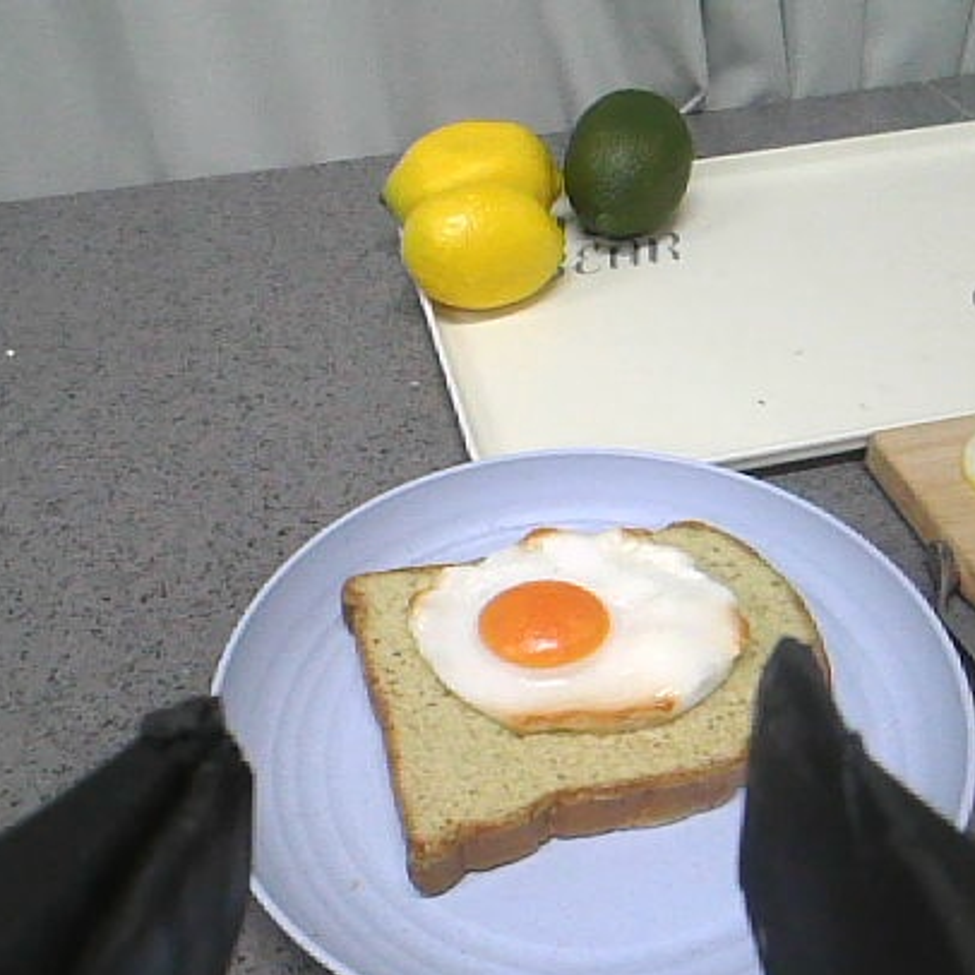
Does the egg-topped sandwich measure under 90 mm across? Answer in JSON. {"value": false}
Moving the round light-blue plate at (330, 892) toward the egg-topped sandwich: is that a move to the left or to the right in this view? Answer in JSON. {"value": "right"}
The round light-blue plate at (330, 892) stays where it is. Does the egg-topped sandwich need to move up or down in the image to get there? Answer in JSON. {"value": "down"}
